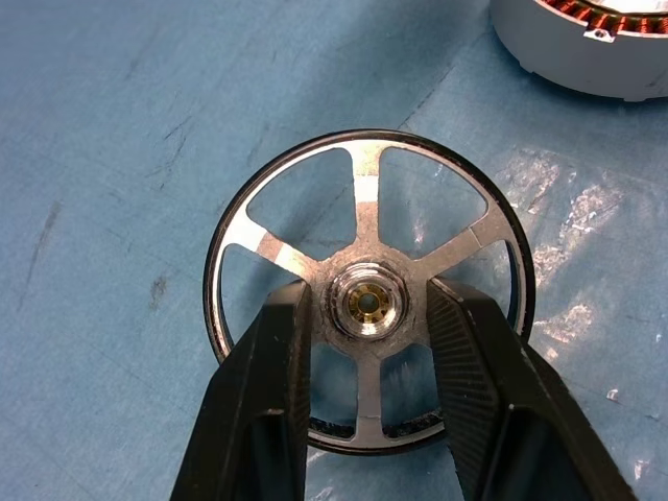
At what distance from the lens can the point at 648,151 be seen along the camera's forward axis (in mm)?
132

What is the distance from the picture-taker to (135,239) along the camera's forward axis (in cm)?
16.6

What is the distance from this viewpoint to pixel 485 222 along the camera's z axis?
0.125m

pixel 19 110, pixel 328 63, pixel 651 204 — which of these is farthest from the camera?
pixel 19 110

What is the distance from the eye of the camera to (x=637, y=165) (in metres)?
0.131

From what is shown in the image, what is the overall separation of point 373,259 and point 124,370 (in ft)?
0.333

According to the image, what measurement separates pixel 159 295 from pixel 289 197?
0.061 meters

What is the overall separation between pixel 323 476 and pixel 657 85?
15.3 centimetres

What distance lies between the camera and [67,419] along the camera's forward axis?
0.146 metres

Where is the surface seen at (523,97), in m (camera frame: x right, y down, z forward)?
(0.069, -0.057, 0.149)

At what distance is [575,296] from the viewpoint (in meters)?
0.121

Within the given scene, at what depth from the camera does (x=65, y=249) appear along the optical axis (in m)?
0.173

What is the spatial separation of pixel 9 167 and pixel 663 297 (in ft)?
0.901

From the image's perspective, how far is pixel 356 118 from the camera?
0.531 feet

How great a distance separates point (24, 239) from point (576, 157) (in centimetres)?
22.5

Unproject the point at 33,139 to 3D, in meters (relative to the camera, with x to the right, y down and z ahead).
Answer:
(-0.151, -0.058, 0.204)

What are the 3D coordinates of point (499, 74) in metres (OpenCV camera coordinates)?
(0.063, -0.068, 0.154)

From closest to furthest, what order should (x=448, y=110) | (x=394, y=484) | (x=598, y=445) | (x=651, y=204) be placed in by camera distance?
(x=598, y=445) < (x=394, y=484) < (x=651, y=204) < (x=448, y=110)

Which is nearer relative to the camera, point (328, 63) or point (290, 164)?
point (290, 164)

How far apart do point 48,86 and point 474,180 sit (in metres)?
0.226

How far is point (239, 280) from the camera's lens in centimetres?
14.5

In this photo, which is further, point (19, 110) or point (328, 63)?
point (19, 110)

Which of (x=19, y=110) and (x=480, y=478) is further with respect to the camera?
(x=19, y=110)
